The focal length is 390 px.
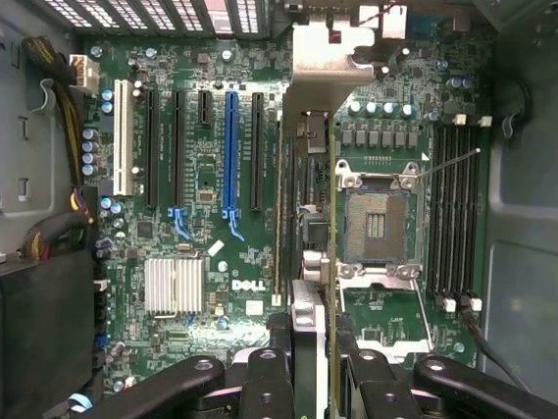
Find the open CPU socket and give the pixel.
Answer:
(376, 224)

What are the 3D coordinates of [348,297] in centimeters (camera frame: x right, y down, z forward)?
(5.6, 7.1, 31.0)

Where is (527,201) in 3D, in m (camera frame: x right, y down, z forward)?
(0.174, -0.005, 0.265)

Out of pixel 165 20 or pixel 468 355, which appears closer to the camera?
pixel 165 20

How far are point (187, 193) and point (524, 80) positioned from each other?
26.1 centimetres

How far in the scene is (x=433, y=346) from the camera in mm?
313

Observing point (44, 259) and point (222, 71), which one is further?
point (222, 71)

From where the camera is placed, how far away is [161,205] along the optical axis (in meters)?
0.305

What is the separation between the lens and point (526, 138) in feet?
0.880

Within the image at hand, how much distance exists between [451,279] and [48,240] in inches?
11.52

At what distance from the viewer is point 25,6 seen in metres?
0.241

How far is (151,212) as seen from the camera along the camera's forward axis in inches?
12.00

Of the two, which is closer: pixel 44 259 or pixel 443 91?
pixel 44 259

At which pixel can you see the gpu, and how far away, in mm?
(307, 179), 303 mm

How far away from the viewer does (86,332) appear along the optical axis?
0.911 feet

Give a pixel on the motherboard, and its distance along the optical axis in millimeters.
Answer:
[191, 179], 304 millimeters

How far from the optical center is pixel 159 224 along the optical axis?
0.305 meters

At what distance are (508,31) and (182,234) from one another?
271mm

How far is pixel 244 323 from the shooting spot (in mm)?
310

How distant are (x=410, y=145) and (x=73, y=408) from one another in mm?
286
